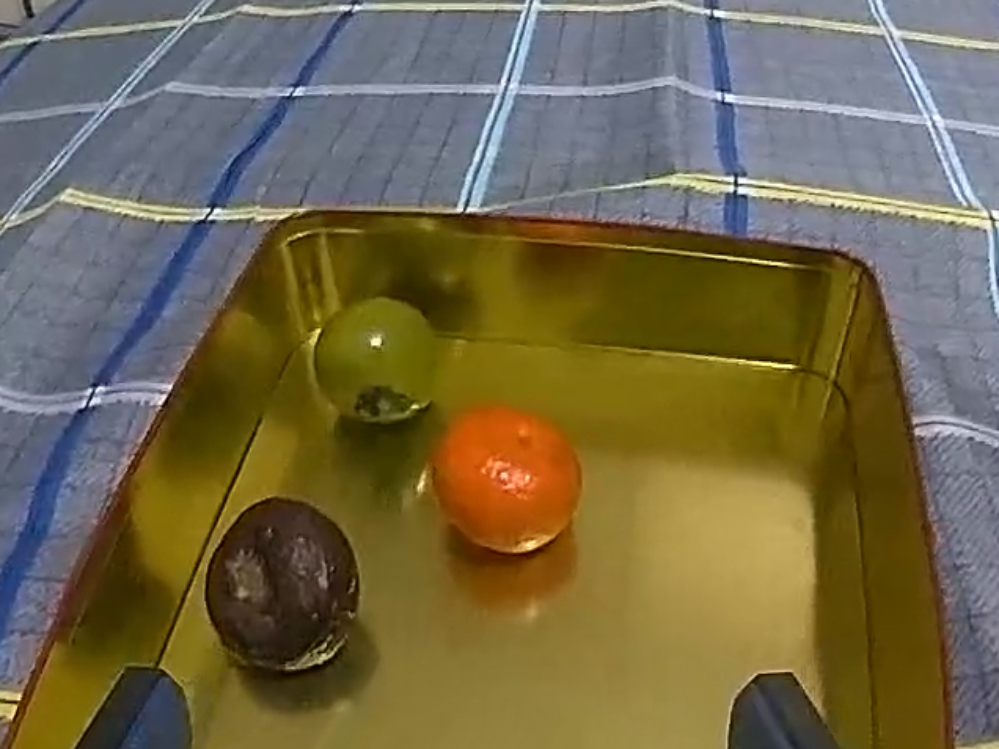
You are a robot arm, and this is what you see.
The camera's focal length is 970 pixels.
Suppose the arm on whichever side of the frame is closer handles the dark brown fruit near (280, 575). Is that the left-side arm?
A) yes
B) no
A)
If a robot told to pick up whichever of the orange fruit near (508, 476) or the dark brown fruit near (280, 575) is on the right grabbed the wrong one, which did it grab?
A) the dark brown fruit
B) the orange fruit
A)
